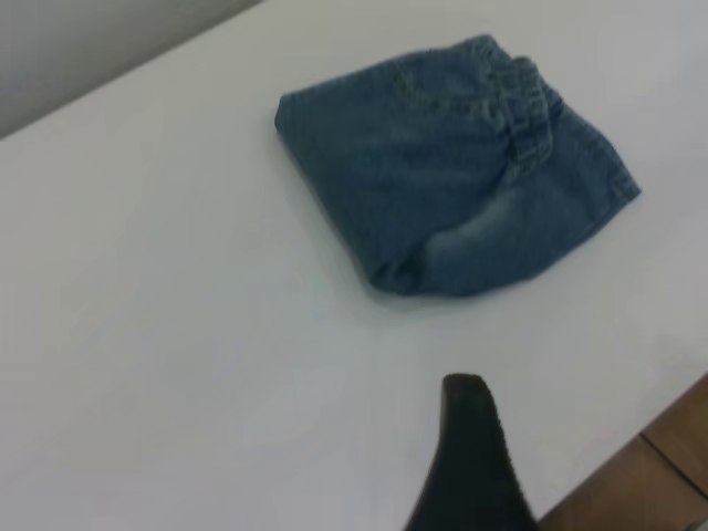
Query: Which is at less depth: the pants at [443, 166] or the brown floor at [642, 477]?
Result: the pants
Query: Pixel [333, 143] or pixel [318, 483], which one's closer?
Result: pixel [318, 483]
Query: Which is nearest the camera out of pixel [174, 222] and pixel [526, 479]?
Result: pixel [526, 479]
